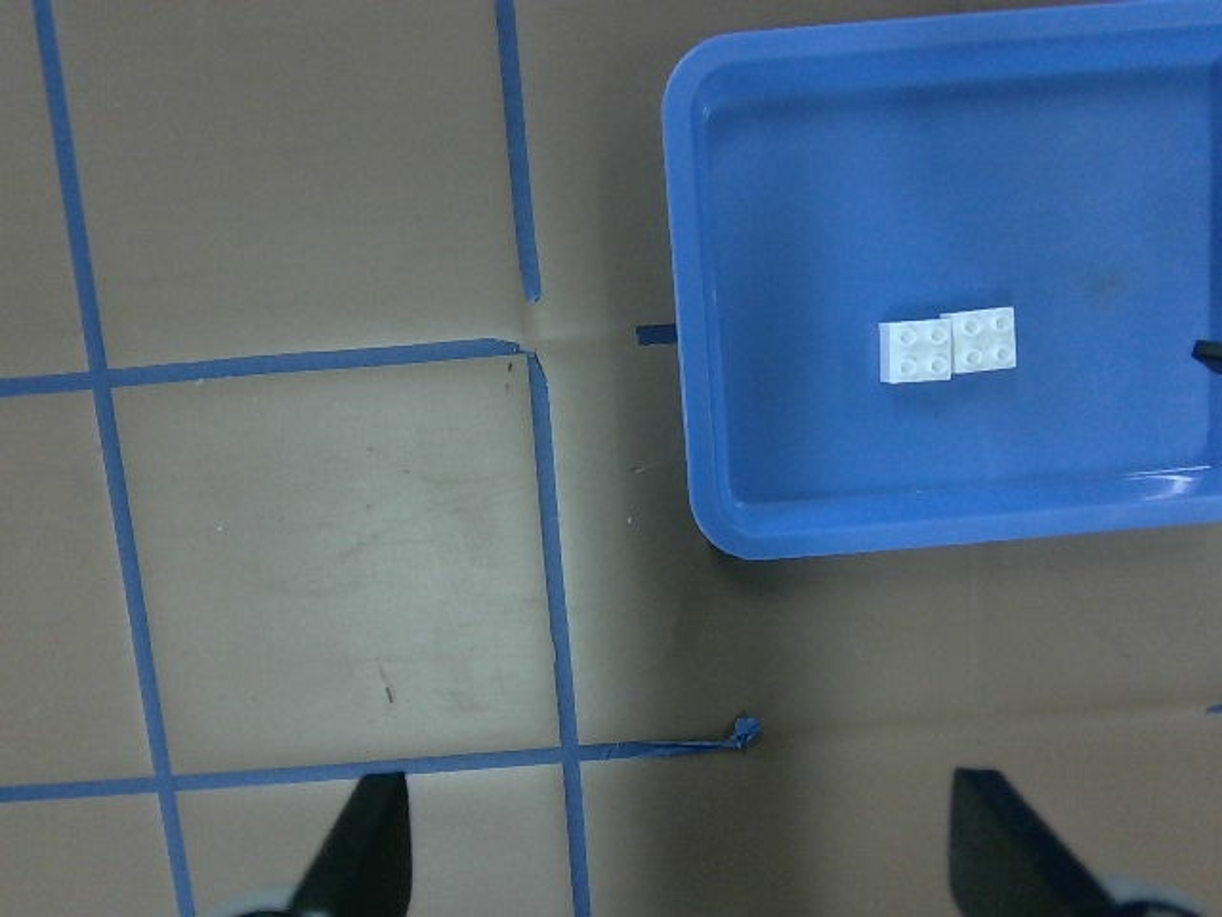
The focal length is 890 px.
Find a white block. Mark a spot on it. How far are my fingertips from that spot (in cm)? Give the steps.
Where the fingertips would meet: pixel (684, 779), depth ≈ 16.0 cm
White block: pixel (913, 348), depth ≈ 46.7 cm
Forward = object depth − fingertip depth = 46.7 − 16.0 = 30.7 cm
Right of the fingertips ≈ 14.5 cm
Down from the fingertips ≈ -11.7 cm
Distance = √(forward² + right² + down²) = √(30.7² + 14.5² + (-11.7)²) = 35.9 cm
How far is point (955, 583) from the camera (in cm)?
50.7
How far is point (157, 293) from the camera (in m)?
0.482
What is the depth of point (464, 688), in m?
0.516
